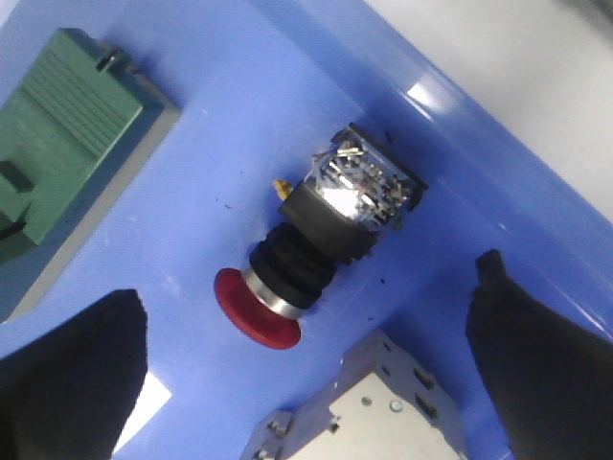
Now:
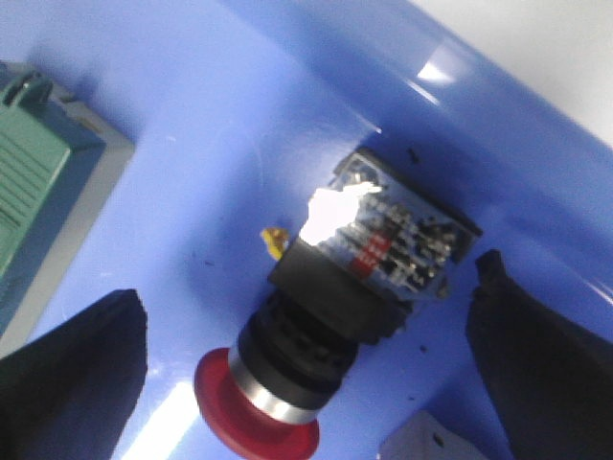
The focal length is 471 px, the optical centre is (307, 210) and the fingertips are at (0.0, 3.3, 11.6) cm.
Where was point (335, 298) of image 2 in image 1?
[324, 226]
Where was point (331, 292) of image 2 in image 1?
[322, 222]
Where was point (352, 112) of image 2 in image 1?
[349, 101]
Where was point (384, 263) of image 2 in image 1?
[360, 204]
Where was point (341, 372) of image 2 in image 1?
[323, 282]
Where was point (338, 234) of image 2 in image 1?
[331, 181]
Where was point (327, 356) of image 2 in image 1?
[314, 268]
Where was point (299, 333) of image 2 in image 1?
[296, 251]
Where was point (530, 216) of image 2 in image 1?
[464, 185]
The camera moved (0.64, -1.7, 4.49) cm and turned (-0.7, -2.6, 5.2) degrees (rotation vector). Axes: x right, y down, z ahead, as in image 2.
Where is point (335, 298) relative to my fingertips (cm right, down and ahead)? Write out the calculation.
Match in image 1: (324, 226)
Lens distortion: small
Corrected for the turn = (324, 226) rotated by (0.7, 2.6, -5.2) degrees = (347, 218)
Parallax in y = 218 - 298 = -80 px
Pixels from centre = 218 - 210 = 8 px
Depth = (focal length * move down - pixels from centre * move ahead) / parallax = (471 * (-1.7) - 8 * 4.49) / (-80) = (-800.7 - 35.92) / (-80) = -836.62 / (-80) = 10.5 cm
Right of the camera = (x - centre x) * depth / focal length = (335 - 307) * 10.5 / 471 = 0.6 cm
Down from the camera = (y - centre y) * depth / focal length = (298 - 210) * 10.5 / 471 = 2.0 cm
From the fingertips = (right, down, depth) - fingertips = (0.6, 2.0, 10.5) - (0.0, 3.3, 11.6) = (0.6, -1.3, -1.1) cm
Would closing now pinch that exact spot? maybe
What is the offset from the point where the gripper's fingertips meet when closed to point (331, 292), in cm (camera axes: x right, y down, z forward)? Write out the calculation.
Match in image 1: (322, 222)
Lens distortion: small
Corrected for the turn = (322, 222) rotated by (0.7, 2.6, -5.2) degrees = (344, 214)
Parallax in y = 214 - 292 = -78 px
Pixels from centre = 214 - 210 = 4 px
Depth = (focal length * move down - pixels from centre * move ahead) / parallax = (471 * (-1.7) - 4 * 4.49) / (-78) = (-800.7 - 17.96) / (-78) = -818.66 / (-78) = 10.5 cm
Right of the camera = (x - centre x) * depth / focal length = (331 - 307) * 10.5 / 471 = 0.5 cm
Down from the camera = (y - centre y) * depth / focal length = (292 - 210) * 10.5 / 471 = 1.8 cm
From the fingertips = (right, down, depth) - fingertips = (0.5, 1.8, 10.5) - (0.0, 3.3, 11.6) = (0.5, -1.5, -1.1) cm
Would closing now pinch that exact spot? no
